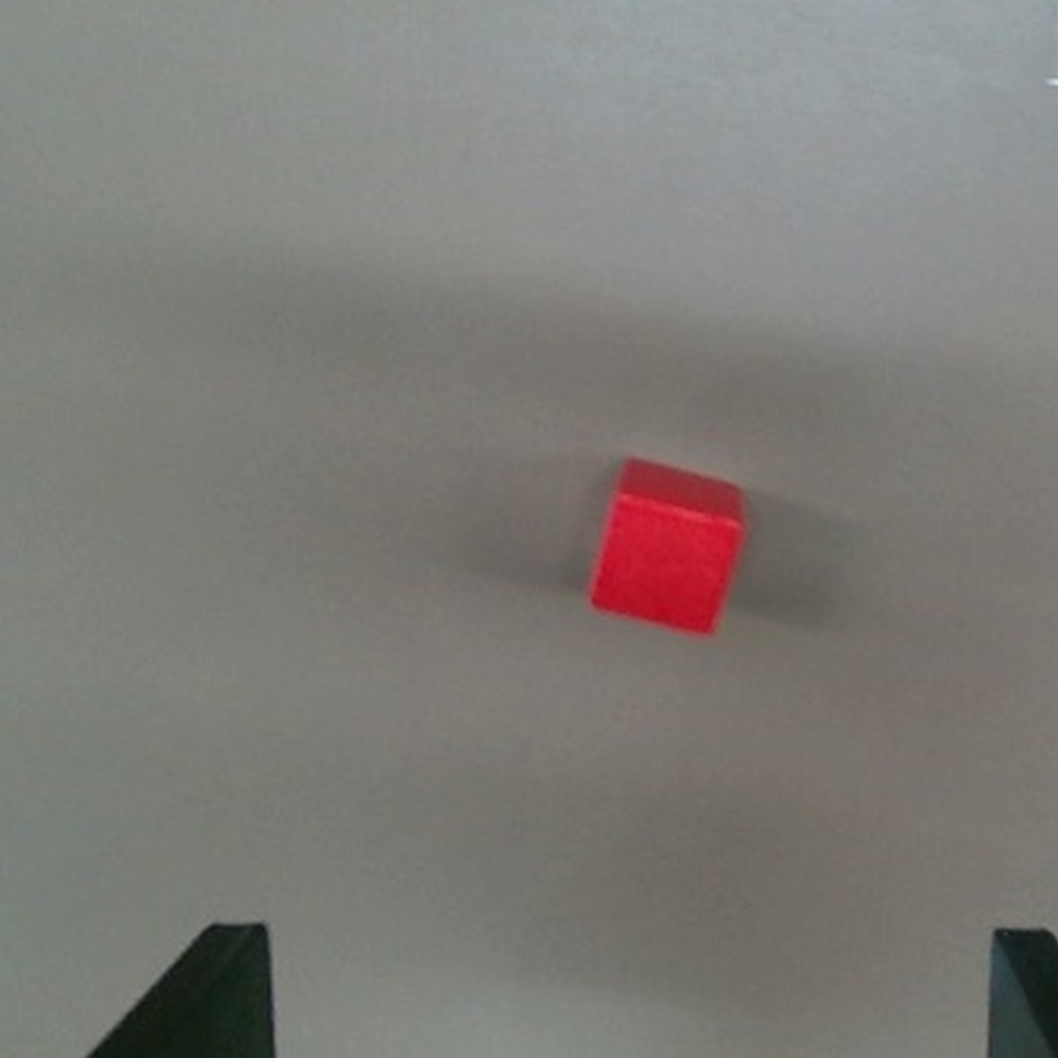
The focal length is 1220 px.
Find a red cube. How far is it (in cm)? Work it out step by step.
Pixel: (665, 546)
Opposite edges: (650, 621), (688, 475)
Size in the image = sqrt((688 - 650)^2 + (621 - 475)^2) = 151 px
Actual size ≈ 5.9 cm
Distance from the camera = focal length * actual size / size in the image = 1220 * 5.9 / 151 = 47.7 cm
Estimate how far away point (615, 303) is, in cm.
47.2
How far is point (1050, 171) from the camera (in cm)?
45.7
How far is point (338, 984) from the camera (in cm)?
57.0
